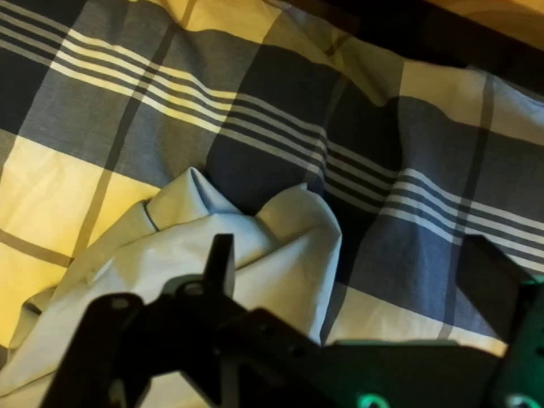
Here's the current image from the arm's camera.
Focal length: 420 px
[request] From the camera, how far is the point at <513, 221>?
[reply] 33 cm
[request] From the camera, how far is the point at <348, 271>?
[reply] 32 cm
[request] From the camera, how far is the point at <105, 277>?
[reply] 26 cm
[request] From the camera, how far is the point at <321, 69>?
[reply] 35 cm
